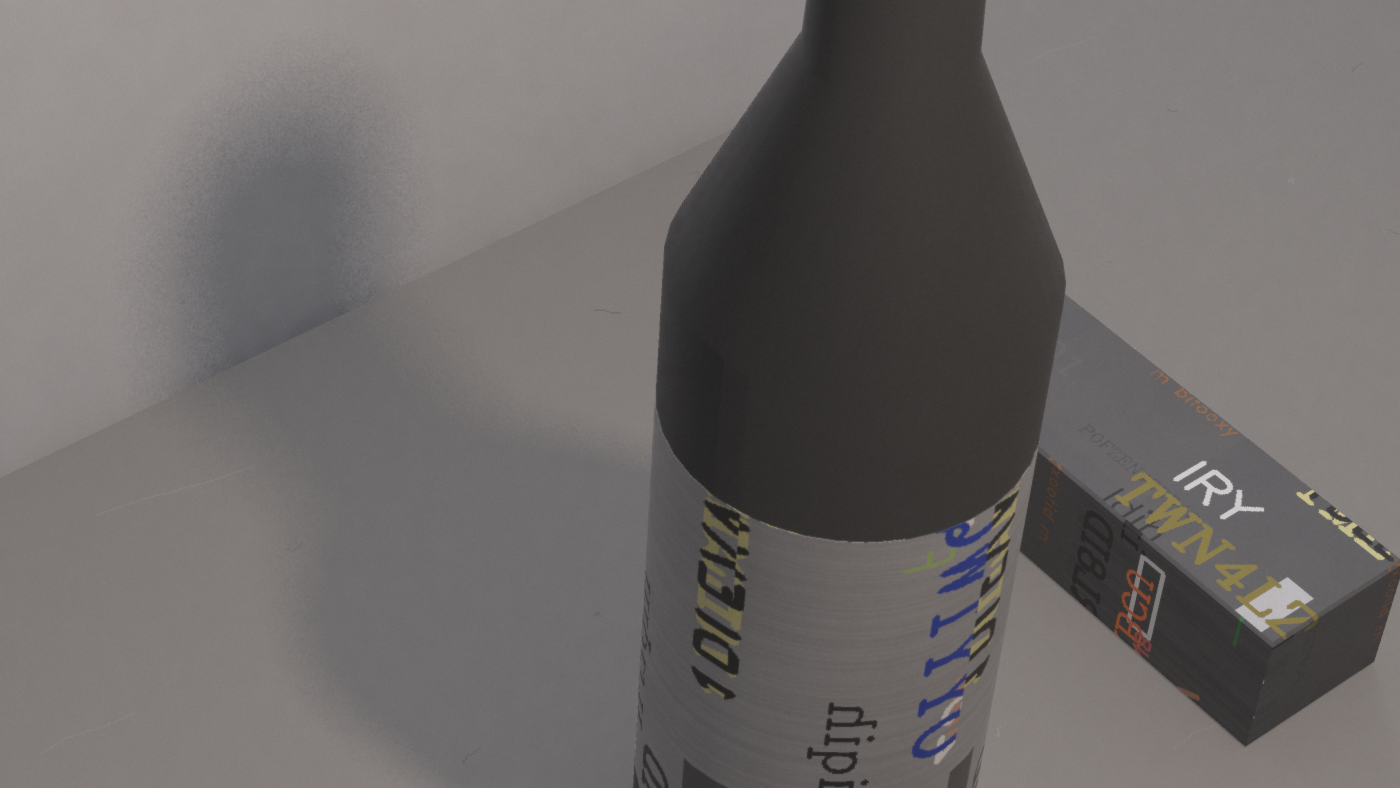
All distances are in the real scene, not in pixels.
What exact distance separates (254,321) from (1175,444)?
24.4 centimetres

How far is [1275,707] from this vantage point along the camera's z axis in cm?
73.2

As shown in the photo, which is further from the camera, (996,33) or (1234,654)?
(996,33)

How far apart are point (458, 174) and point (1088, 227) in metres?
0.183

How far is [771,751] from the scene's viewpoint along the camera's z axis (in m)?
0.615

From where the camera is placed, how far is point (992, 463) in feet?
1.868

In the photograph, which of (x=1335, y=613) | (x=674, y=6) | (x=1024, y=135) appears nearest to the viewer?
(x=1335, y=613)

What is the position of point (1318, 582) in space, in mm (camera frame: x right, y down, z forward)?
(147, 45, 724)

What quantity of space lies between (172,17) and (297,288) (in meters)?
0.107

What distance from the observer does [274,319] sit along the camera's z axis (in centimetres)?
81.3

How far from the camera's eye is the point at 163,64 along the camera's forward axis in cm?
73.3

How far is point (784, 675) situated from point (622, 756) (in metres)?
0.133

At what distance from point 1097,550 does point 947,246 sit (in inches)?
8.98

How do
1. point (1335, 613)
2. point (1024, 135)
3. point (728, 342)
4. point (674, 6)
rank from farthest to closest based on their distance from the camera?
point (1024, 135) → point (674, 6) → point (1335, 613) → point (728, 342)

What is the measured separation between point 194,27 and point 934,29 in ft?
0.887

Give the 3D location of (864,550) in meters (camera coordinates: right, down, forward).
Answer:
(0.031, 0.029, 0.572)

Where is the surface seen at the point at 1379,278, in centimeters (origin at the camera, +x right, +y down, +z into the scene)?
(19.3, -3.3, 86.3)

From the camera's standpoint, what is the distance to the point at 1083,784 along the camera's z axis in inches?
28.52

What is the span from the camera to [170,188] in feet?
2.489

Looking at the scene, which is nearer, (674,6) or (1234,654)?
(1234,654)

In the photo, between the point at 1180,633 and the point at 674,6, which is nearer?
the point at 1180,633

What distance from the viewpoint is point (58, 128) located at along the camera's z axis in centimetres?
72.2

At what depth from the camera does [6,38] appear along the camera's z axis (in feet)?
2.283
